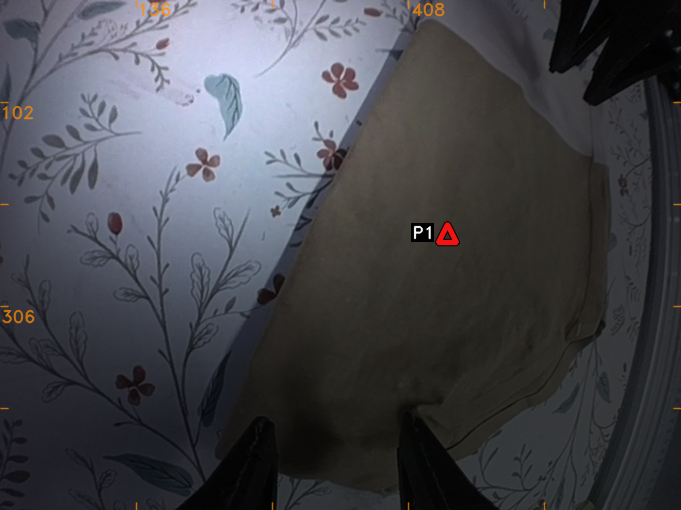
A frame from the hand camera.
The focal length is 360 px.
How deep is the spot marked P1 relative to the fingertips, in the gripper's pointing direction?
About 0.073 meters along the axis.
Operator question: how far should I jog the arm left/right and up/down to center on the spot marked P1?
Just 0.045 meters to the right and 0.030 meters up.
